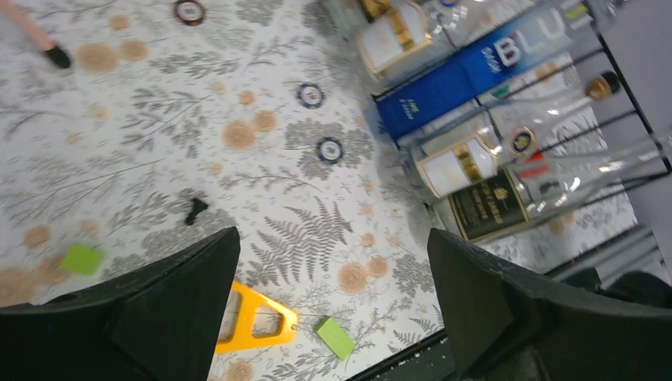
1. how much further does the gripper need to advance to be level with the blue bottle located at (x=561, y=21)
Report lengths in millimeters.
around 307 millimeters
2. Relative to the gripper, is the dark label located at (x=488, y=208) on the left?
no
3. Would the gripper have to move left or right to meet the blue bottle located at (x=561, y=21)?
right
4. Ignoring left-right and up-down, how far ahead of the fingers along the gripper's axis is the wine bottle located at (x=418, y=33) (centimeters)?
around 33.4 centimeters
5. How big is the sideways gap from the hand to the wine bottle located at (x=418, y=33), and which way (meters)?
0.101 meters right
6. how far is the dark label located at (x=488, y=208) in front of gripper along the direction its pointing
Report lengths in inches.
around 7.0 inches
